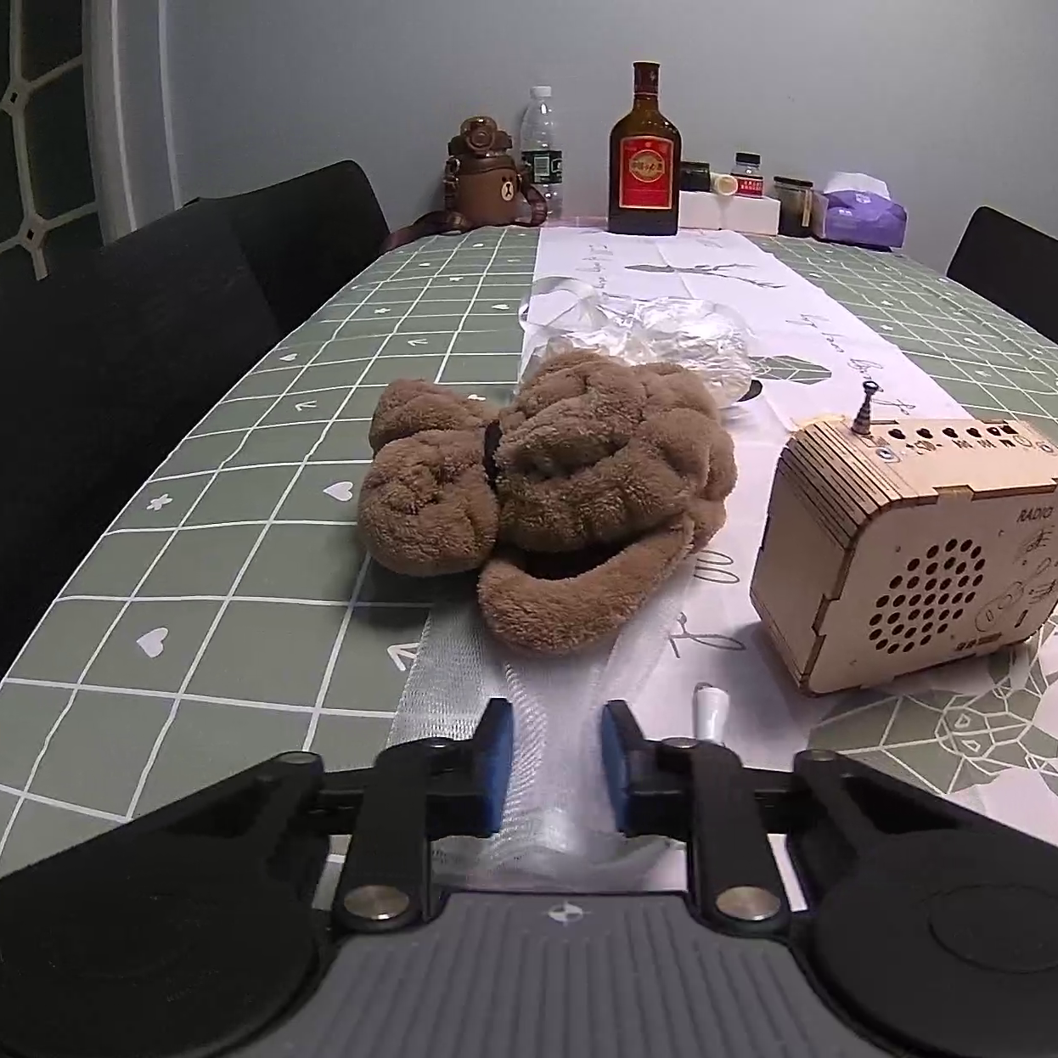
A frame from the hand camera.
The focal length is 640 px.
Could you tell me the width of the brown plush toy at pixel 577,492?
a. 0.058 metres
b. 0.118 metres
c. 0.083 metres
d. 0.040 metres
b
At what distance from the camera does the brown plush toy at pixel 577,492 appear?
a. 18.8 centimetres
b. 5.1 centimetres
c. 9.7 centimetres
a
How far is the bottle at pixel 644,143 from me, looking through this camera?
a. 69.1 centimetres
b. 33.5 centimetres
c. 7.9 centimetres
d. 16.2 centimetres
a
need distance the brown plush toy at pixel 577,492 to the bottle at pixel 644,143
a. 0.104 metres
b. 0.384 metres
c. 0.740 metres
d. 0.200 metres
c
